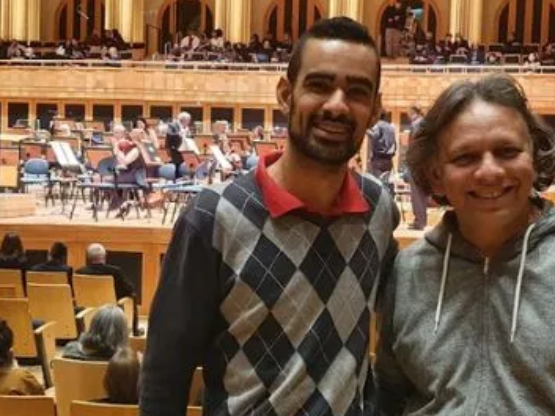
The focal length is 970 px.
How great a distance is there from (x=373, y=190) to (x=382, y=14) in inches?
1017

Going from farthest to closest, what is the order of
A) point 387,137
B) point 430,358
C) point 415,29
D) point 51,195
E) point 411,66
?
point 415,29 > point 411,66 > point 51,195 > point 387,137 > point 430,358

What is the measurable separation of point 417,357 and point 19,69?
941 inches

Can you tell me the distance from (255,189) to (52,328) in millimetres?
4768

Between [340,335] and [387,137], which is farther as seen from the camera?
[387,137]

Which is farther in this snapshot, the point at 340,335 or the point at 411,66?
the point at 411,66

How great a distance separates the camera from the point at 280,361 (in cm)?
159

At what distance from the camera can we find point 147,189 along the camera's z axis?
465 inches

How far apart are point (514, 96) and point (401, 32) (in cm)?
2496

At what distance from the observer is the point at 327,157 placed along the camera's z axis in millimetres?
1585

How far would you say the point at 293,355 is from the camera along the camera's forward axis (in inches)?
62.2

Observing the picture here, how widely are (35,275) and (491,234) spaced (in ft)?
20.2

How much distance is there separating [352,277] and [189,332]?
29cm

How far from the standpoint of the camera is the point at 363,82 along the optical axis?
63.5 inches

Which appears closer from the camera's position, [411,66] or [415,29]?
[411,66]

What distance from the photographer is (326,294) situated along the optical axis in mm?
1603

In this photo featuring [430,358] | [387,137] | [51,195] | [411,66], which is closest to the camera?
[430,358]

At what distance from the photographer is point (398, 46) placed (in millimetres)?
25271

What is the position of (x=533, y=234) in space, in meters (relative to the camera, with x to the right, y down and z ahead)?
(0.40, 0.04, 1.50)

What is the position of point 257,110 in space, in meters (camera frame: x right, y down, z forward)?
(-0.50, -2.38, 23.81)

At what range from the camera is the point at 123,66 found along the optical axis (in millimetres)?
23402

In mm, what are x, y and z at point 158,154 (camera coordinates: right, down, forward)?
(-1572, -703, 12872)

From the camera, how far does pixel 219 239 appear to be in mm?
1606
